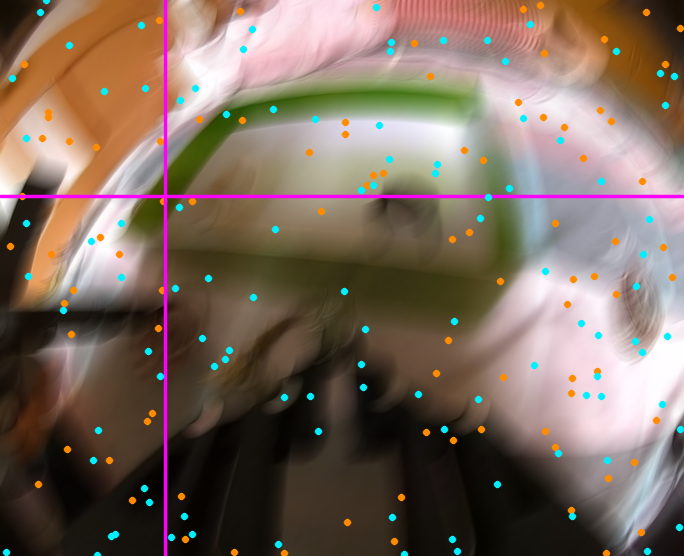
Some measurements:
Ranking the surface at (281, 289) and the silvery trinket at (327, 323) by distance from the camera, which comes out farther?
the surface at (281, 289)
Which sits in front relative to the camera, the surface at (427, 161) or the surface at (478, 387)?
the surface at (478, 387)
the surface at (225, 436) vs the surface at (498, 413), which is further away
the surface at (498, 413)
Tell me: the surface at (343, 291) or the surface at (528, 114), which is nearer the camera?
the surface at (343, 291)
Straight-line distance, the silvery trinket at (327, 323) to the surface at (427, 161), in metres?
approx. 0.195 metres
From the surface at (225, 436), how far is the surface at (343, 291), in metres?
approx. 0.103 metres
